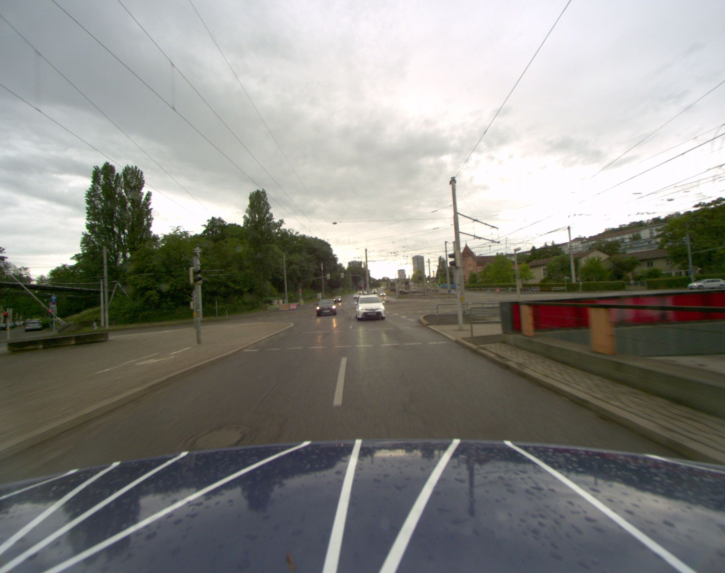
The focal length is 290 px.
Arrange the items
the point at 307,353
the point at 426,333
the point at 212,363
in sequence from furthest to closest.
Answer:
1. the point at 426,333
2. the point at 307,353
3. the point at 212,363

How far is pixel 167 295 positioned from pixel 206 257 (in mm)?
8879

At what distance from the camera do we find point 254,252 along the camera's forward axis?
4875 cm

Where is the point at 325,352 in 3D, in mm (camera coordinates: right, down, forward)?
(-1082, 1919, 8309)

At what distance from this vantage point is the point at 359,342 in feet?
32.5

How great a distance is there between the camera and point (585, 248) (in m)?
75.9

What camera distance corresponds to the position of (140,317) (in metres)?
41.4

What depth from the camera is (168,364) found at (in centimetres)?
758

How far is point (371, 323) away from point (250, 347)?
24.7 ft

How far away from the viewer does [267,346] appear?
397 inches

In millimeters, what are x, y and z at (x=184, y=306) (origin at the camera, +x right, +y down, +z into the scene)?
(-27639, 3130, 44598)

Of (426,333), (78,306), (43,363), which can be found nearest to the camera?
(426,333)

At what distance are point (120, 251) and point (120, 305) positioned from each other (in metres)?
20.4

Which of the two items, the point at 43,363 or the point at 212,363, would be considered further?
the point at 43,363

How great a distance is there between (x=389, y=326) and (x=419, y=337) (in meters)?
3.75

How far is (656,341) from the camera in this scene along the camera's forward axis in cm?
658

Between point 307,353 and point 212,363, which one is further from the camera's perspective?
point 307,353

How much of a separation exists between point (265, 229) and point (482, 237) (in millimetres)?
39632

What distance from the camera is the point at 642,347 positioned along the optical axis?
21.5 ft

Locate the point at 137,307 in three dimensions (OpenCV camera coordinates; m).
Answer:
(-32.92, 3.07, 41.95)

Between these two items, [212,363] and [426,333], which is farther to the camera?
[426,333]

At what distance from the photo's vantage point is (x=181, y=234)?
1851 inches

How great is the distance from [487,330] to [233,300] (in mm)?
45640
